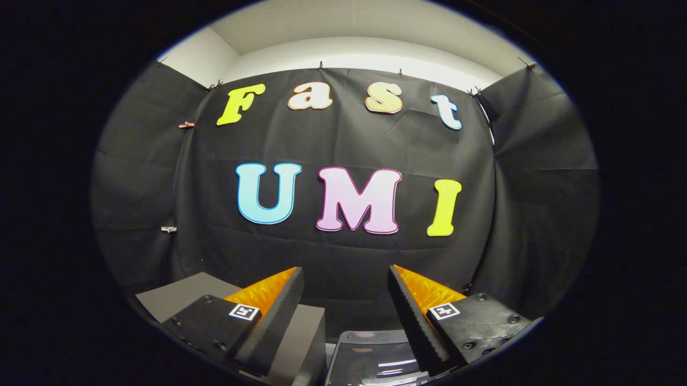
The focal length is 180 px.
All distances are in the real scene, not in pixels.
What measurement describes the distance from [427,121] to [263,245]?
32.68 inches

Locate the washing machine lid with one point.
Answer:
(370, 362)

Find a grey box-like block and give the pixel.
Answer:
[300, 334]

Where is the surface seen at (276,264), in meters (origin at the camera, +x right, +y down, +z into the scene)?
(-0.274, 0.279, 0.583)

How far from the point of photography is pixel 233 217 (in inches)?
22.58

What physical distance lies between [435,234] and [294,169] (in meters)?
0.575

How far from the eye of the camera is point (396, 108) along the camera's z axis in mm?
579

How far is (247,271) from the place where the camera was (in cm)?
58.2

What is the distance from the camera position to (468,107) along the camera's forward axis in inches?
22.83

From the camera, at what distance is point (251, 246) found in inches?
22.77

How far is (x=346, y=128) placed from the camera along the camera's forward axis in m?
0.568

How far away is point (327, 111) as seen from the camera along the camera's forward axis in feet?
1.857

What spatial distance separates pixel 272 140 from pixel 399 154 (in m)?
0.460

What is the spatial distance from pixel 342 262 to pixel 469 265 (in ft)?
1.852

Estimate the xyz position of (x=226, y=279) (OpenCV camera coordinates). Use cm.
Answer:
(-56.3, 42.0, 58.1)

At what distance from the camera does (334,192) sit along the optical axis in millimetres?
572
